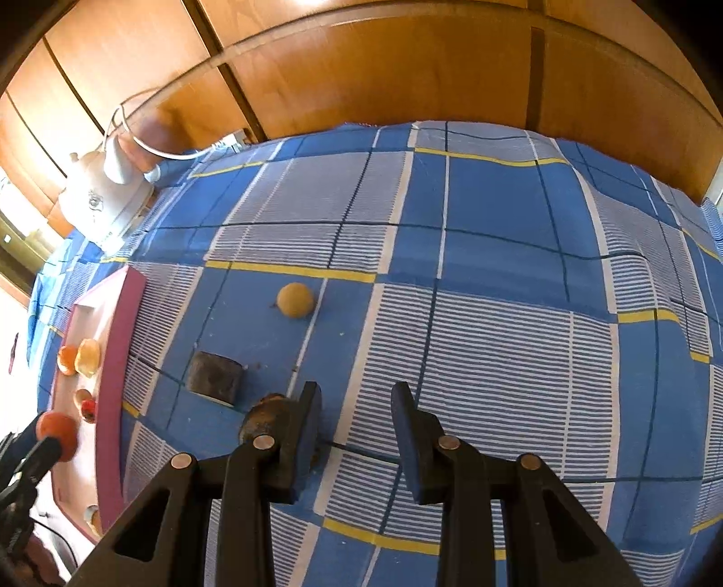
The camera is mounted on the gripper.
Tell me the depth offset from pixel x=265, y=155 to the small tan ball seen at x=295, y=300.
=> -12.9 cm.
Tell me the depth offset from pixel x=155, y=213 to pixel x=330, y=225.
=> -11.0 cm.
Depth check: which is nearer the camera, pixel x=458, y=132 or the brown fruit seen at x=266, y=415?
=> The brown fruit seen at x=266, y=415.
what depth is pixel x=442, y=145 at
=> 23.8 cm.
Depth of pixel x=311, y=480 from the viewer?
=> 13.8 cm.
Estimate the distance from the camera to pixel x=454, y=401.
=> 14.2 cm.
